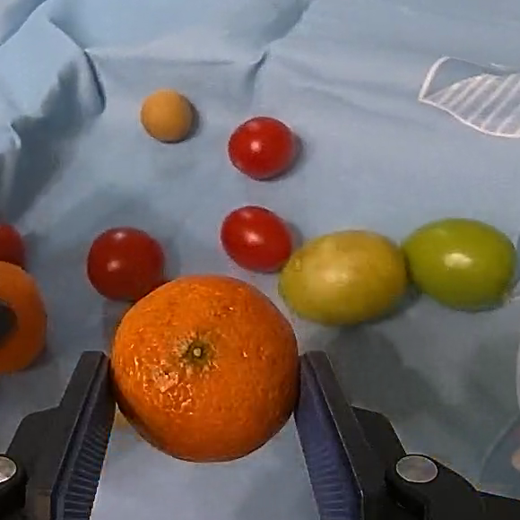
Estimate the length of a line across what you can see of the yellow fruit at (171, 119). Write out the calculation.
Real span ≈ 3.0 cm
Endpoints: (147, 95), (187, 135)
Apparent span = √((187 - 147)² + (135 - 95)²) = 57 px
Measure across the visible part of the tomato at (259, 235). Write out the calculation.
Real span ≈ 2.5 cm
Endpoints: (234, 261), (278, 217)
Apparent span = √((278 - 234)² + (261 - 217)²) = 62 px
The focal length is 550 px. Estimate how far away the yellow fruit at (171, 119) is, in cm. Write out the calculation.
Depth = focal length × real span / apparent span = 550 × 3.0 / 57 = 28.9 cm
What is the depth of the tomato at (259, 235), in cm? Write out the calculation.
Depth = focal length × real span / apparent span = 550 × 2.5 / 62 = 22.2 cm
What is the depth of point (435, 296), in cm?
18.8
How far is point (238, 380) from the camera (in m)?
0.105
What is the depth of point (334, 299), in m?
0.184
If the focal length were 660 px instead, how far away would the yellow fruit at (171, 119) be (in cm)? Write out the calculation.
Depth = focal length × real span / apparent span = 660 × 3.0 / 57 = 34.7 cm
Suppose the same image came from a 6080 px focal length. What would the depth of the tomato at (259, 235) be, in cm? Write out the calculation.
Depth = focal length × real span / apparent span = 6080 × 2.5 / 62 = 245.2 cm
